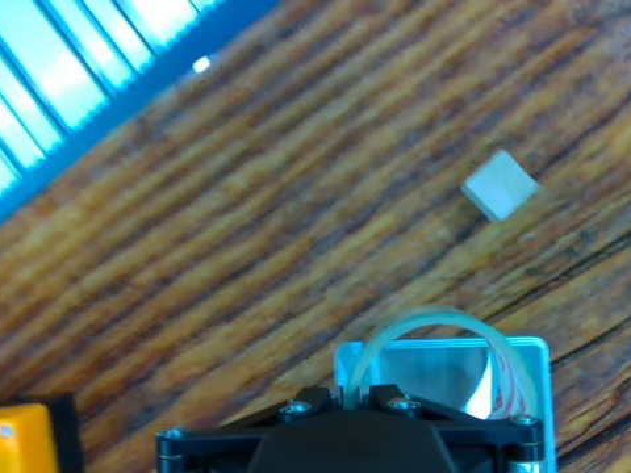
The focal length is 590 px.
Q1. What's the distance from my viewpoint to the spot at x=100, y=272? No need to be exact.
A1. ~39 cm

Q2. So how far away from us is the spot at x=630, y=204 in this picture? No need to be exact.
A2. ~35 cm

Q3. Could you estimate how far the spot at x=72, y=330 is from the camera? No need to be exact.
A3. ~40 cm

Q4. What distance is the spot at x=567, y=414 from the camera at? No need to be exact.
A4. ~36 cm

